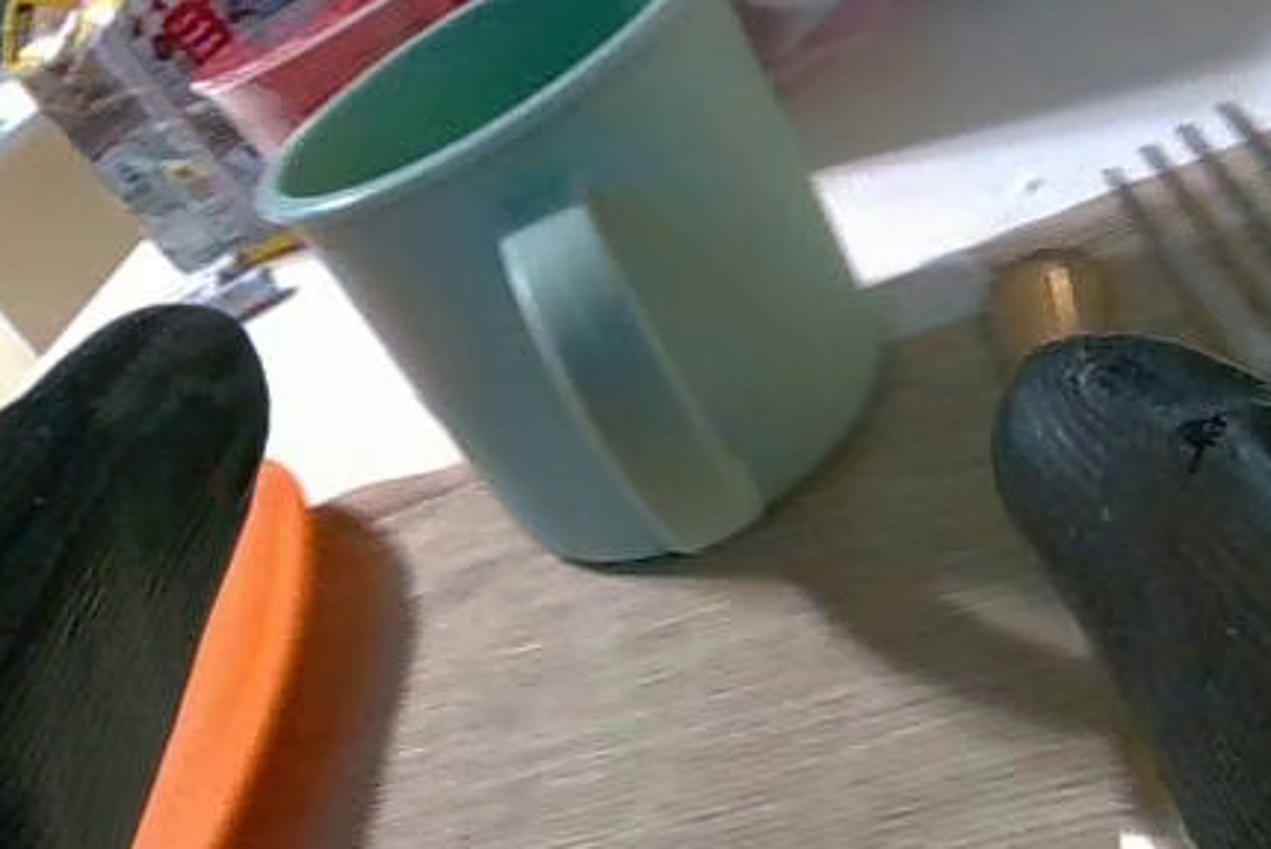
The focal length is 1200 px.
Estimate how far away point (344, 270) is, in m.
0.18
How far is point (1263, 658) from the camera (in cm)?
7.0
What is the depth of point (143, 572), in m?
0.08
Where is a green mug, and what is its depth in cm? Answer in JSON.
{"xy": [589, 264], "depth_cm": 14.5}
